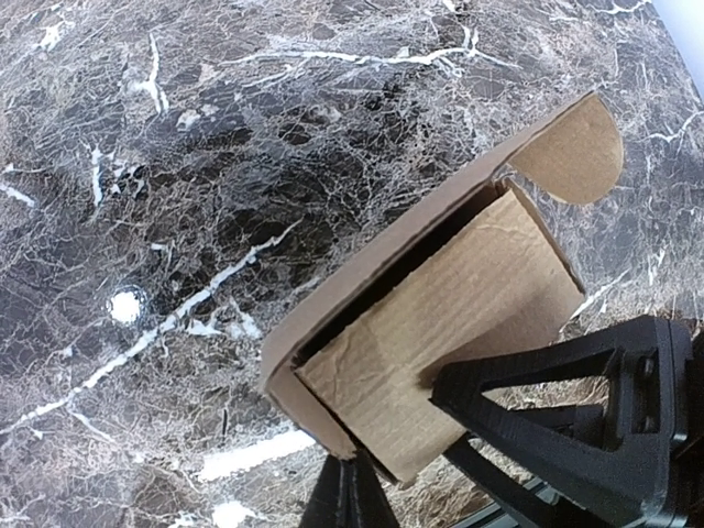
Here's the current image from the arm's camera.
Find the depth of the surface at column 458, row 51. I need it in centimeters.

~24.8 cm

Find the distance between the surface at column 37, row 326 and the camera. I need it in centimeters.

~19.1 cm

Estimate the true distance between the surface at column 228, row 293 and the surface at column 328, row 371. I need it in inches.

~4.5 in

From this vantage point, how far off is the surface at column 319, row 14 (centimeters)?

~23.2 cm

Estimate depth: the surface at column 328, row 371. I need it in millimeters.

~119 mm

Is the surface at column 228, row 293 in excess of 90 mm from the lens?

Yes

